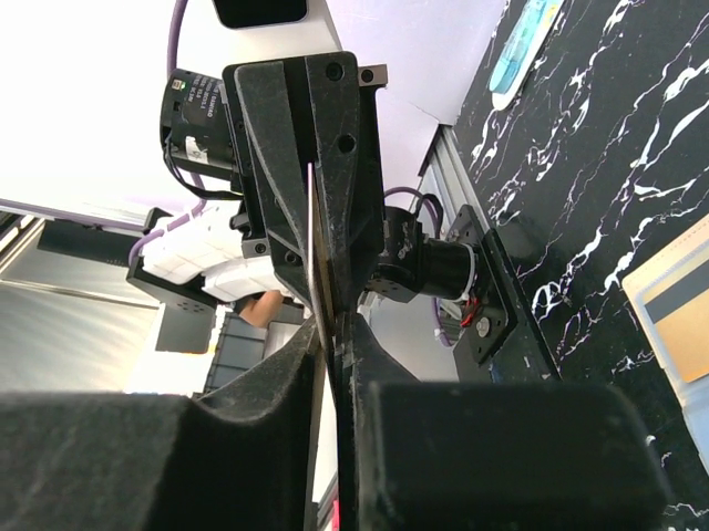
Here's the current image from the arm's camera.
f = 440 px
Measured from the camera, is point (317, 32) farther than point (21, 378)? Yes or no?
no

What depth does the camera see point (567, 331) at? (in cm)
approximately 31.5 centimeters

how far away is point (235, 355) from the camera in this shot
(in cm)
approximately 262.0 centimeters

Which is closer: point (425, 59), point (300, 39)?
point (300, 39)

